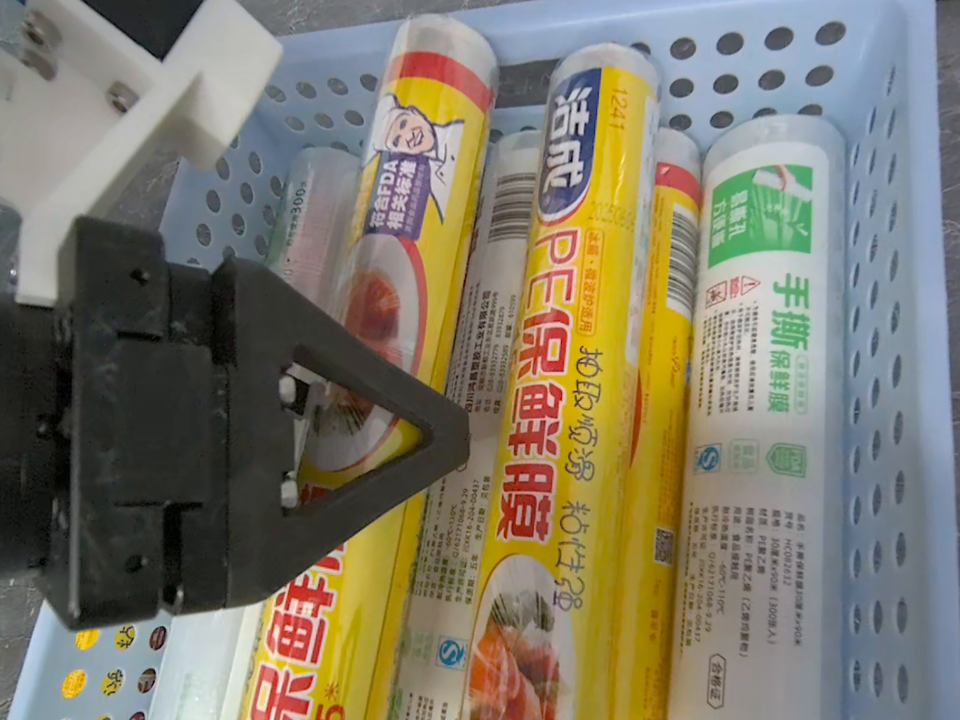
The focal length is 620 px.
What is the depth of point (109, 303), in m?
0.11
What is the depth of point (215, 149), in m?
0.16
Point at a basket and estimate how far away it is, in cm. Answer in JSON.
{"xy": [811, 40], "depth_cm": 19.9}
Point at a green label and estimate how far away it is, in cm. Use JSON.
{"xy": [761, 204], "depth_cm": 20.8}
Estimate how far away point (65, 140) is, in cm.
14.2
